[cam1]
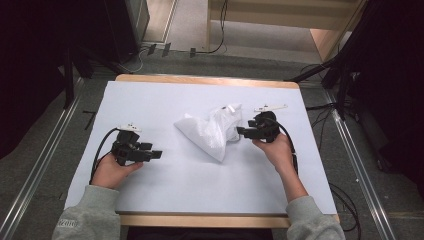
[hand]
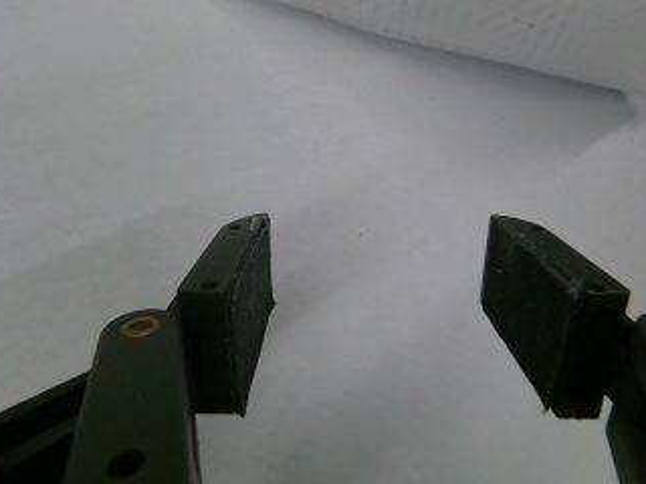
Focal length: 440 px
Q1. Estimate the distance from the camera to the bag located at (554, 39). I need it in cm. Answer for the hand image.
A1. 18.6

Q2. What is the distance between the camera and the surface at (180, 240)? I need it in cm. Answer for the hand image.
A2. 13.9

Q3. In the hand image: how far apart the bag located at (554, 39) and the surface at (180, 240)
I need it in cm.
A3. 17.6

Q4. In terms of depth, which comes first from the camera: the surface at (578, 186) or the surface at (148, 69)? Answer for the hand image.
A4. surface at (148, 69)

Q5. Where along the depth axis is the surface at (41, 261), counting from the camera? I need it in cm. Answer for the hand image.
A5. 12.6

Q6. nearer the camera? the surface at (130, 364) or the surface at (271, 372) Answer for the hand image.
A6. surface at (130, 364)

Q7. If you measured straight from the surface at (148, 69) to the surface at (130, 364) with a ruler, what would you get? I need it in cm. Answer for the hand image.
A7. 12.9

